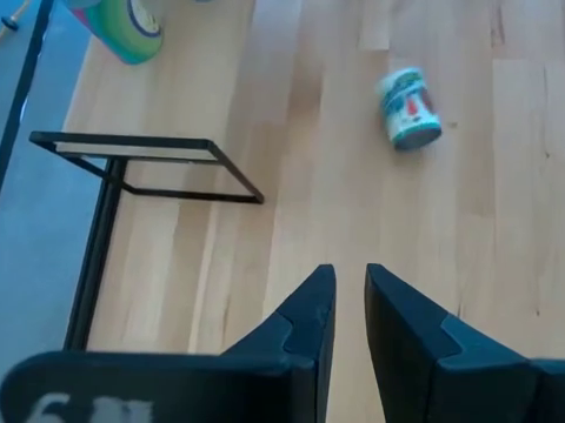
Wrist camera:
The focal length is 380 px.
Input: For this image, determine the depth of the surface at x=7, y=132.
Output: Estimated at 184.3 cm.
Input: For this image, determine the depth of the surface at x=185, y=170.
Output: Estimated at 57.1 cm.
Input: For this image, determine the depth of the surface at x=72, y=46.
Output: Estimated at 189.8 cm.
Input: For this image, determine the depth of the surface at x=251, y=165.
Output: Estimated at 54.9 cm.
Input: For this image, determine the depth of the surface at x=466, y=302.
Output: Estimated at 43.5 cm.
